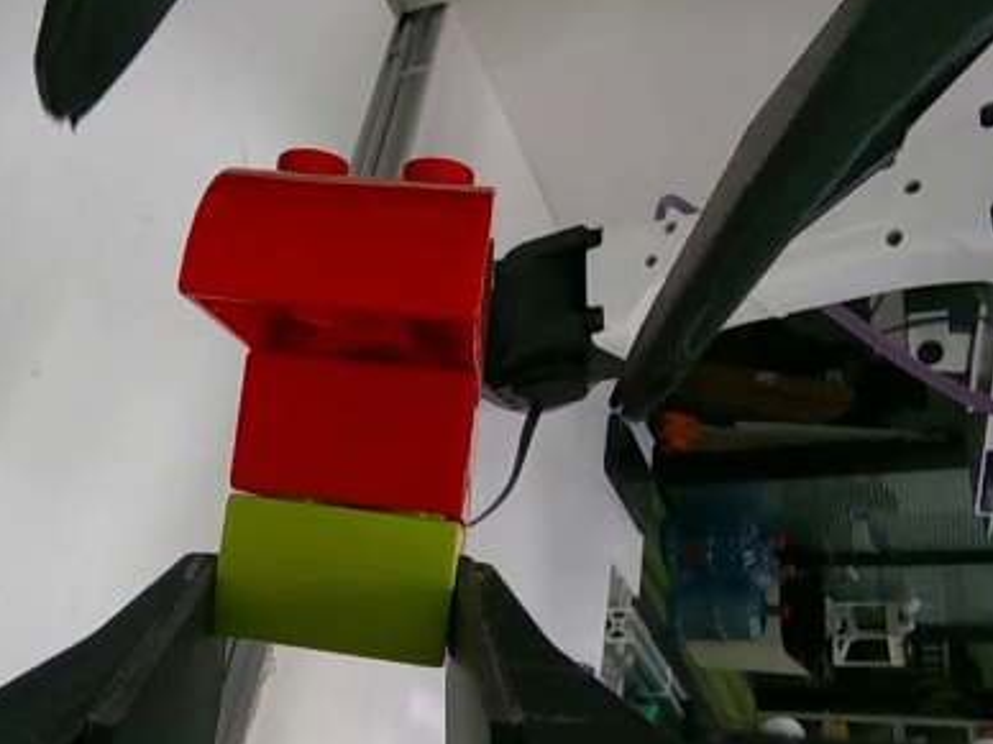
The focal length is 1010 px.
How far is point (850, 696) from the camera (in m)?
4.815
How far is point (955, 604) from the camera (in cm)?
427.9
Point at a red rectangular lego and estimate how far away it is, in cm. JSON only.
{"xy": [362, 435], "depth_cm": 12.8}
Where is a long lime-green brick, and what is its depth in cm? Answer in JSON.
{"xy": [339, 579], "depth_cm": 12.9}
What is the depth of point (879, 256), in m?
0.429
